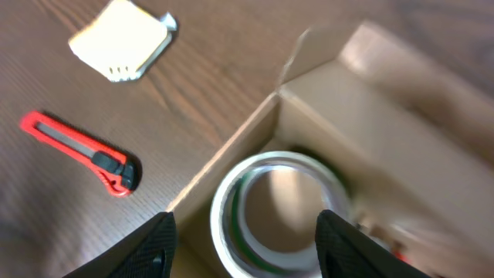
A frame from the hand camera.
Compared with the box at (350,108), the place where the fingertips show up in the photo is lower.
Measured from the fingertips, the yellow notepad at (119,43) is 25.2 centimeters away.
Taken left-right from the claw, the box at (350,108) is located 7.2 centimeters right.
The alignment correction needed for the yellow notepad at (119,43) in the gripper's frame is 13.4 centimeters left and 5.3 centimeters up.
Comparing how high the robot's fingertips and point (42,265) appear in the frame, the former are higher.
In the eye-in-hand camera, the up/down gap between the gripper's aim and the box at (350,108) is 1.8 centimeters up.
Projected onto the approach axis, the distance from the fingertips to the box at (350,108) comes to 9.4 centimeters.
